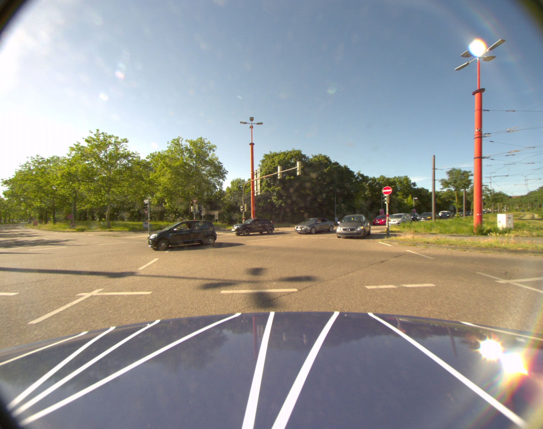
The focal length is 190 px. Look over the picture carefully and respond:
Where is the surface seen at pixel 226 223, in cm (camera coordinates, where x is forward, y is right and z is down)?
(3558, -856, 123)

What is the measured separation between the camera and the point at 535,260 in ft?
20.4

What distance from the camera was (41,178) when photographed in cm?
3467

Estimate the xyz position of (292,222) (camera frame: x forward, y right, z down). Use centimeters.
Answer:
(3271, 343, 103)

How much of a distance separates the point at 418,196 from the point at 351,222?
7316cm

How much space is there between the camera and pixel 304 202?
38.0m

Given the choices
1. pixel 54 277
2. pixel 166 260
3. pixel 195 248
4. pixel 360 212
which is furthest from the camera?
pixel 360 212

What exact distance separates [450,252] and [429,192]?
92.0 metres

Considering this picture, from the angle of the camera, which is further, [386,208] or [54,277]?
[386,208]

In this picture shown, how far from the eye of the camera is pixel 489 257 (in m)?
6.77

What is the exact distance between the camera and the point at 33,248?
40.0 feet

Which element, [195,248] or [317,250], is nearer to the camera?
[317,250]

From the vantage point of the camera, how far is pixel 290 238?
46.3ft

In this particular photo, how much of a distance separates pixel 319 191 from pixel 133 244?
2765 centimetres

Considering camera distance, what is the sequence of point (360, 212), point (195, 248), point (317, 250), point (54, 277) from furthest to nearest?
1. point (360, 212)
2. point (195, 248)
3. point (317, 250)
4. point (54, 277)

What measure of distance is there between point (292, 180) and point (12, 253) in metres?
26.3

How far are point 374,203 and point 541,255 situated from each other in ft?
156

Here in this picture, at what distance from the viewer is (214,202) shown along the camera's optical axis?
4506 cm

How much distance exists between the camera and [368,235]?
47.8 ft

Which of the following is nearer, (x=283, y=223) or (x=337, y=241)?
(x=337, y=241)

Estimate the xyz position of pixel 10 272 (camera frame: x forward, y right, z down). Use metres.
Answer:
(6.50, -8.94, 1.89)

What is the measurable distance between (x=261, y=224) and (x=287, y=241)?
587 cm

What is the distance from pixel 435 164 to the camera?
2320cm
